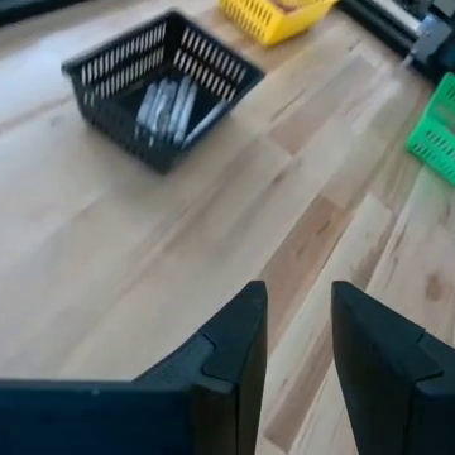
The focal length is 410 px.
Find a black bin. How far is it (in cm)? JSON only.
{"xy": [168, 49], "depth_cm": 41.3}
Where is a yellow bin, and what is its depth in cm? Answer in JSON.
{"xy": [269, 20], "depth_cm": 49.0}
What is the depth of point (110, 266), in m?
0.294
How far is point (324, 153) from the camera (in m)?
0.459
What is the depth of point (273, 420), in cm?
28.2
